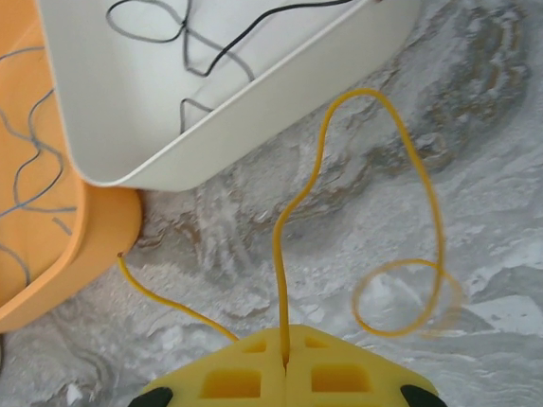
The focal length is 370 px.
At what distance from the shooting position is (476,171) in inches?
7.99

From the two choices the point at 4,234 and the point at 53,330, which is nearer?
the point at 53,330

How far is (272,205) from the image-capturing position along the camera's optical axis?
10.40 inches

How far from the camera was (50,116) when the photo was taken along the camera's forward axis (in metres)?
0.407

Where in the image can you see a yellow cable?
(412, 152)

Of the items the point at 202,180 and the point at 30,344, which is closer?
the point at 202,180

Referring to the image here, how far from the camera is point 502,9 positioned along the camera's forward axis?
0.207m

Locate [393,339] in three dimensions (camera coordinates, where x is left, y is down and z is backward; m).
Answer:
(-0.071, 0.079, -0.213)

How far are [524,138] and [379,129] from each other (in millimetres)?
79

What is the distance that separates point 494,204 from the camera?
0.197m

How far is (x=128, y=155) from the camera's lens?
29.6cm

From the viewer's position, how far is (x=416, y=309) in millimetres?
209

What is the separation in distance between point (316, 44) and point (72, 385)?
1.183ft

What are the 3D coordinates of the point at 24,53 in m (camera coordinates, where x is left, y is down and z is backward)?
(0.296, -0.180, -0.447)

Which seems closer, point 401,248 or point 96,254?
point 401,248

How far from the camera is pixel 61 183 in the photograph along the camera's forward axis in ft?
1.254

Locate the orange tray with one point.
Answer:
[81,235]

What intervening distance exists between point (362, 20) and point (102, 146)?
20.5 cm

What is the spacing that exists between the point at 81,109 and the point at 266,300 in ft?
0.658
